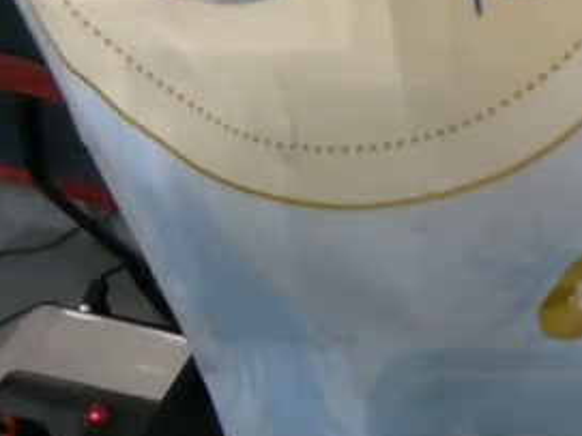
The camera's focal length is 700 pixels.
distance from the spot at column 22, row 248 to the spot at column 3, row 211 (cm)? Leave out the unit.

6.8

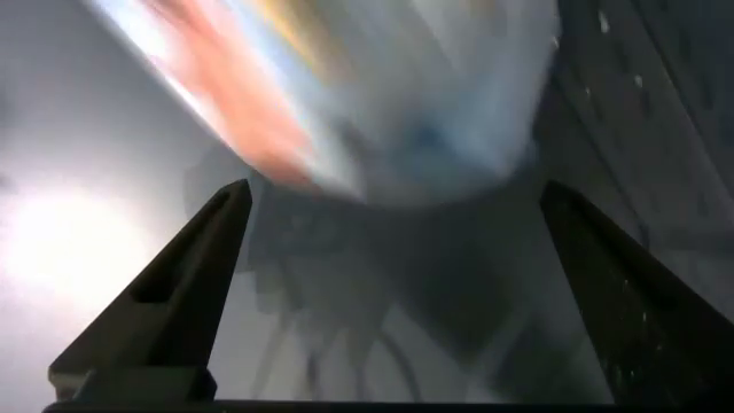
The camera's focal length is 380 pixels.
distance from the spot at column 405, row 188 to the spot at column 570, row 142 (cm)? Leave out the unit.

10.5

